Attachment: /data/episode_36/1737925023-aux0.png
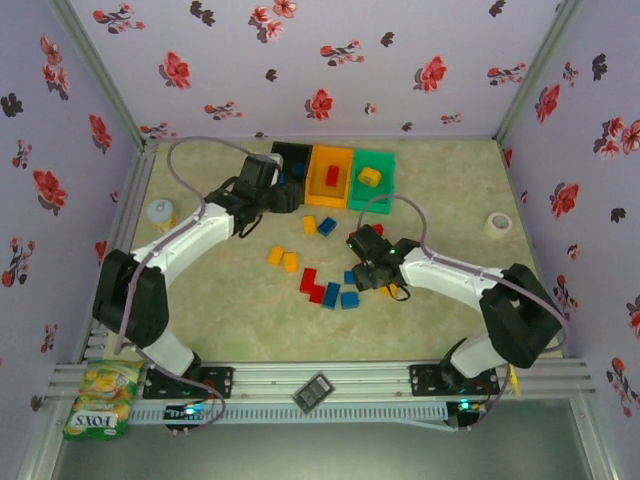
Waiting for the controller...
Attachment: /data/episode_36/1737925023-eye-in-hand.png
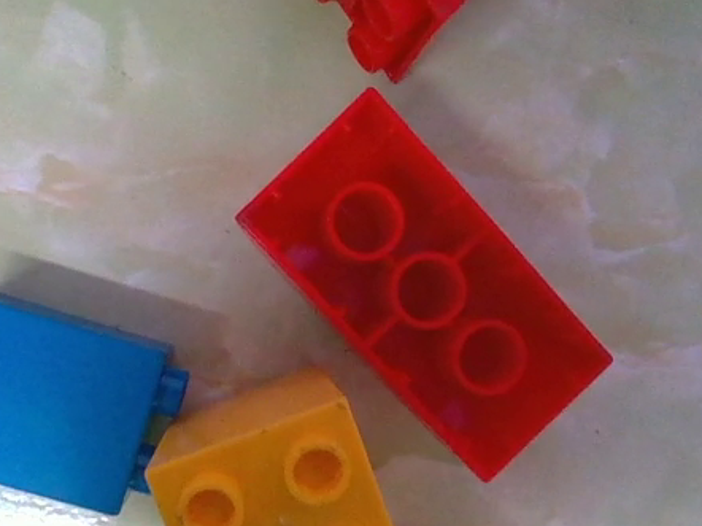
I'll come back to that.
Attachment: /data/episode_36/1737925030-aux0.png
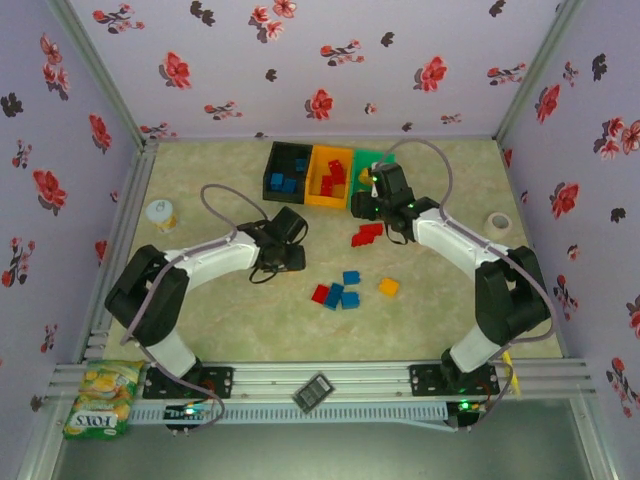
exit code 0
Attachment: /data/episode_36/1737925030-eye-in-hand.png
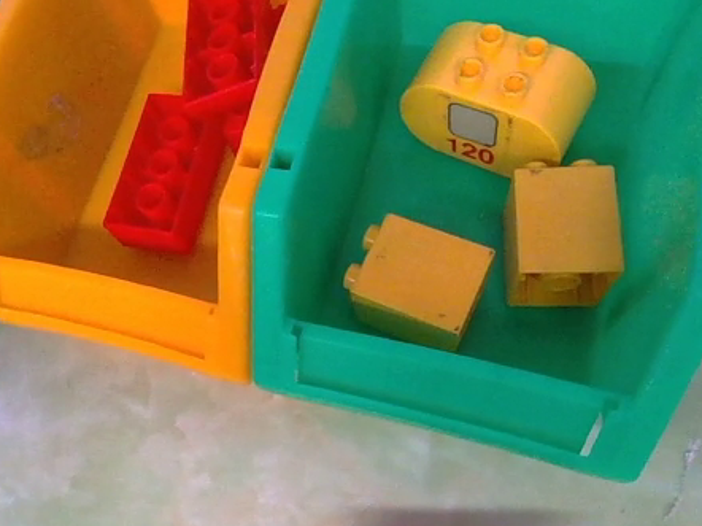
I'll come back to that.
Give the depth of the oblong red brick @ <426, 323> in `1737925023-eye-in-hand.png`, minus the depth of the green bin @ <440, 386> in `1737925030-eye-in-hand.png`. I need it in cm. -7.9 centimetres
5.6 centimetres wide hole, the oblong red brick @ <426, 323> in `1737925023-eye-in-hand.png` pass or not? Yes
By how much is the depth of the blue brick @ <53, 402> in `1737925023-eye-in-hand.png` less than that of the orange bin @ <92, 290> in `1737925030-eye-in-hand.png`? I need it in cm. 10.5 centimetres
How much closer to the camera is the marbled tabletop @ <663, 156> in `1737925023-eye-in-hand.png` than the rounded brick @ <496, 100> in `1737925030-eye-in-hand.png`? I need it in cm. 8.1 centimetres
